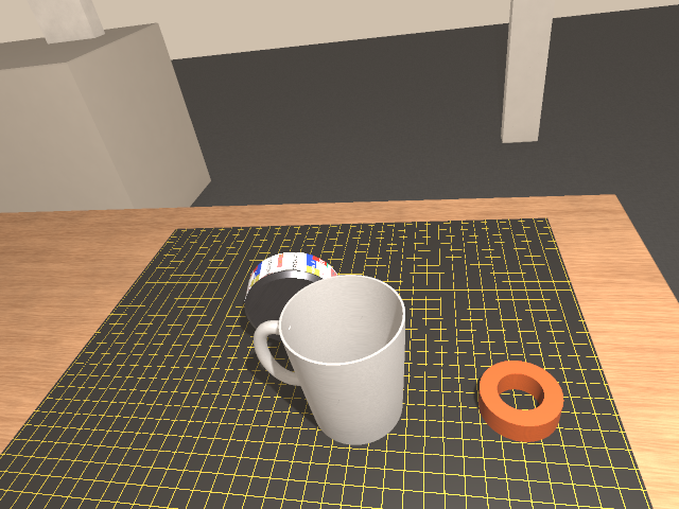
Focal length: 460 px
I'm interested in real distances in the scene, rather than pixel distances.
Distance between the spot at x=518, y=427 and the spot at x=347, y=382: 0.13 metres
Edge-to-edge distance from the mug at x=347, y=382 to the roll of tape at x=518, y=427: 0.06 metres
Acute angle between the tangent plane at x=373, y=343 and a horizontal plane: 85°
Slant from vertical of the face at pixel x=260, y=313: 0°
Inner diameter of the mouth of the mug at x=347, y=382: 0.08 metres
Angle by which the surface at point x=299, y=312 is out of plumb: 4°
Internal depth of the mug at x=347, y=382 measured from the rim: 0.09 metres
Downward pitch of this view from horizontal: 36°
